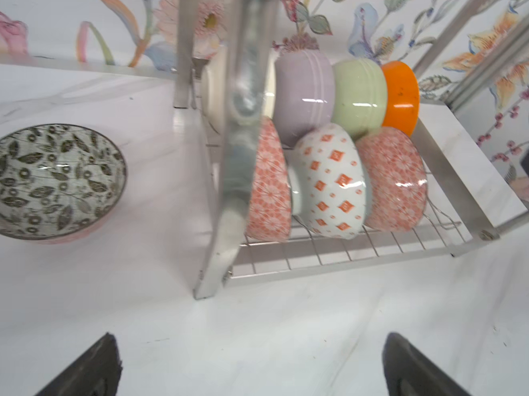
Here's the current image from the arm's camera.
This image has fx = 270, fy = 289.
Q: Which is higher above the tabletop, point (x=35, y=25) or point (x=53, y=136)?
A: point (x=53, y=136)
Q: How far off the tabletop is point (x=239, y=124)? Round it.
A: approx. 0.19 metres
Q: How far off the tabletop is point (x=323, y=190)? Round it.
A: approx. 0.11 metres
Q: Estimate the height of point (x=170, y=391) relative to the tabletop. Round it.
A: approx. 0.00 metres
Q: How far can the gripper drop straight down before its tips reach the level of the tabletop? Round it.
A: approx. 0.18 metres
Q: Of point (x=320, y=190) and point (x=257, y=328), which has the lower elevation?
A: point (x=257, y=328)
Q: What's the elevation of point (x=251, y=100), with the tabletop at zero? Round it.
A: approx. 0.20 metres
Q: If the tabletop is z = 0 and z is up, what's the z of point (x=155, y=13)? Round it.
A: approx. 0.06 metres
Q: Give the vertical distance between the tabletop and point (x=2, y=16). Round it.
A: approx. 0.03 metres
